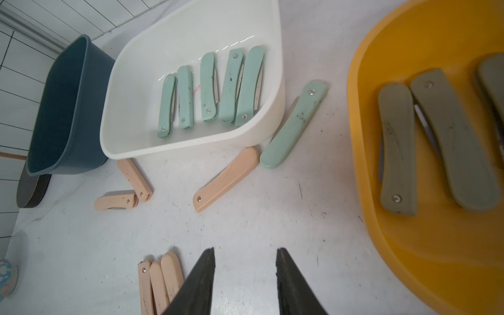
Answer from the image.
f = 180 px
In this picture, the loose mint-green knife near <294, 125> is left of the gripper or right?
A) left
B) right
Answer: B
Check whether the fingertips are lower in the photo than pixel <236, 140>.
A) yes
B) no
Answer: A
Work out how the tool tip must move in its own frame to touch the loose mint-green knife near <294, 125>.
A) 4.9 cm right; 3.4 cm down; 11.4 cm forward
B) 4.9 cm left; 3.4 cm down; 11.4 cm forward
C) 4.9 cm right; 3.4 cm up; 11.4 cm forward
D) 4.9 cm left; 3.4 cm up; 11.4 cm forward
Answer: C
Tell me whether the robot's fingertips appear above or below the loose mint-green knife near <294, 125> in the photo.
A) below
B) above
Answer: A
